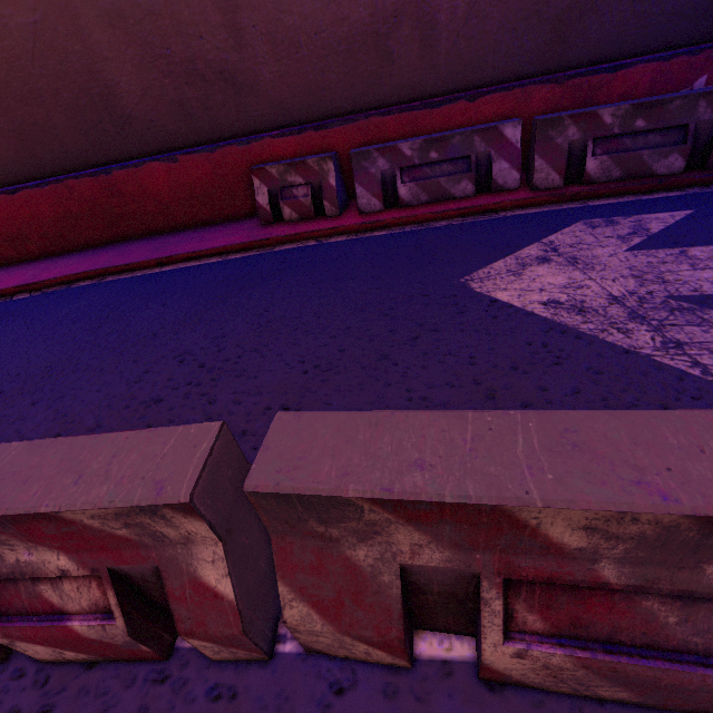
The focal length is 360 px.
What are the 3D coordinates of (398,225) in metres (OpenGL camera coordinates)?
(0.63, 1.98, -5.39)

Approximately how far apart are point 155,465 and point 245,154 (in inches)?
264

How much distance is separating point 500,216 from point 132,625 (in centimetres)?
549

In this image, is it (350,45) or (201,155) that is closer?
(350,45)

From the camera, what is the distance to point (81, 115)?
21.2 ft

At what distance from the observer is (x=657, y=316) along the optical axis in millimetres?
2664

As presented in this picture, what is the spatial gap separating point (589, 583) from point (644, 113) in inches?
236

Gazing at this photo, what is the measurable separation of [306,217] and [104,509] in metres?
5.75

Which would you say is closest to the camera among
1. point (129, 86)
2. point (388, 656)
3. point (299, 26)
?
point (388, 656)

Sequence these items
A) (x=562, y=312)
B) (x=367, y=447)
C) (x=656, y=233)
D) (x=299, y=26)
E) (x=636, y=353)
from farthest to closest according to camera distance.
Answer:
(x=299, y=26) > (x=656, y=233) > (x=562, y=312) > (x=636, y=353) > (x=367, y=447)

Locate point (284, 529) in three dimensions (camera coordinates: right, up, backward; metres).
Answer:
(-0.23, -0.54, -1.12)

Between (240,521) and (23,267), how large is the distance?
844 centimetres

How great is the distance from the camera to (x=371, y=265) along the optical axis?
437 cm

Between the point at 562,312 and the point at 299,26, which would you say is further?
the point at 299,26

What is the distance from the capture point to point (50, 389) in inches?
131

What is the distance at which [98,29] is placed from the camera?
5.79 m

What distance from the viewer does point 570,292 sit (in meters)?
3.13

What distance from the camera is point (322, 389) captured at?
8.71 feet

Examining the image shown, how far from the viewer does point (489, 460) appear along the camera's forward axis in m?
0.94

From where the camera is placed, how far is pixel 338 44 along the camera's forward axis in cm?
588

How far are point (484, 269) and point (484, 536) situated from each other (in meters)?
3.32

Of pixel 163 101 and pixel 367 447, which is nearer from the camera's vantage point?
pixel 367 447

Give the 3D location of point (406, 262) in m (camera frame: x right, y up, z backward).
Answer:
(0.59, 1.13, -4.27)
